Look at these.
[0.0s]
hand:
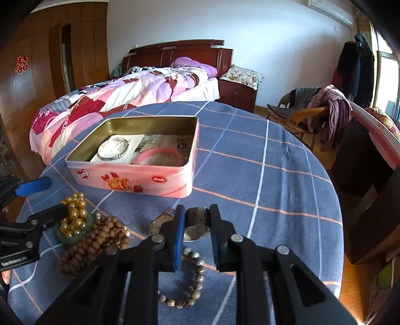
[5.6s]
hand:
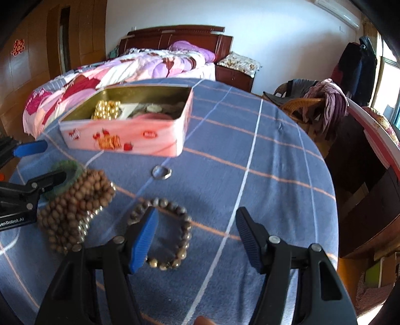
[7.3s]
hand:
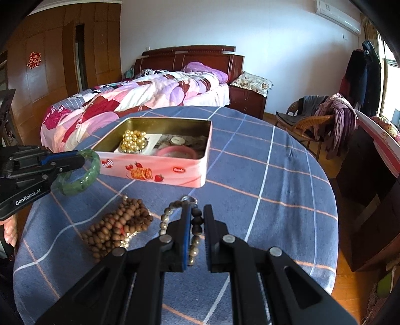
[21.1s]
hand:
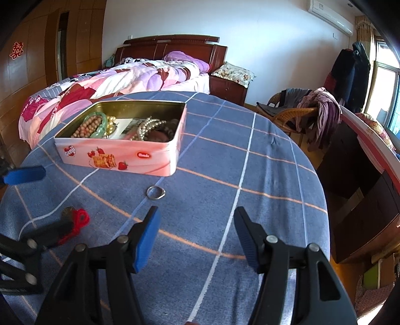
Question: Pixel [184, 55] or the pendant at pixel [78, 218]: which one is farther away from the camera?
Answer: pixel [184, 55]

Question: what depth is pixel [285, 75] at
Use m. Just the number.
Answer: 1.635

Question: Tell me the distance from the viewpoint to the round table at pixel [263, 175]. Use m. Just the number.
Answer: 0.205

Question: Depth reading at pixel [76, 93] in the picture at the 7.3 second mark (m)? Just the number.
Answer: 1.859

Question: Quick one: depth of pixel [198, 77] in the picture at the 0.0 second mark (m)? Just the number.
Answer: 1.374

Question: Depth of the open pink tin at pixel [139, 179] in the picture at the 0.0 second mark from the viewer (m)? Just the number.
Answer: 0.172

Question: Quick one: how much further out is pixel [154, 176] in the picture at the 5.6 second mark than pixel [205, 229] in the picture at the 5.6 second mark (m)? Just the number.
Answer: 0.037

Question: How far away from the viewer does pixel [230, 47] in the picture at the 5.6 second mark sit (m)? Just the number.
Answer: 1.535

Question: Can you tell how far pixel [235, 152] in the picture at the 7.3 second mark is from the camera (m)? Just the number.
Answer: 0.291

